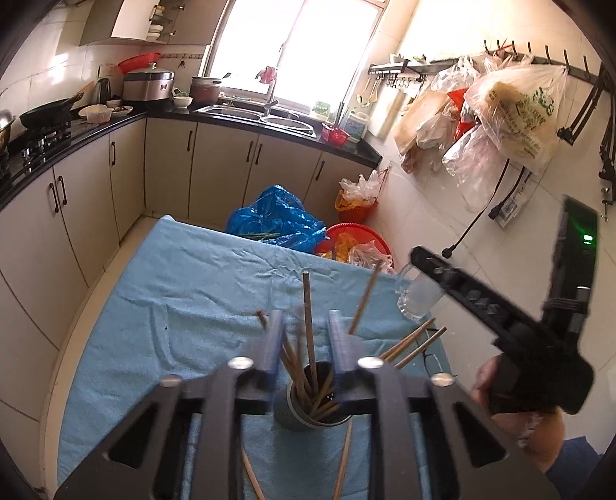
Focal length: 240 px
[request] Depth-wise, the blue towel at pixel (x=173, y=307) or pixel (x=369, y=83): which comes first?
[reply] blue towel at pixel (x=173, y=307)
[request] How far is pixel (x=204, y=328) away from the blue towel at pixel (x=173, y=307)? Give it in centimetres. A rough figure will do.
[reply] 6
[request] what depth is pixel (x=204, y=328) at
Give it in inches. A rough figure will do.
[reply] 13
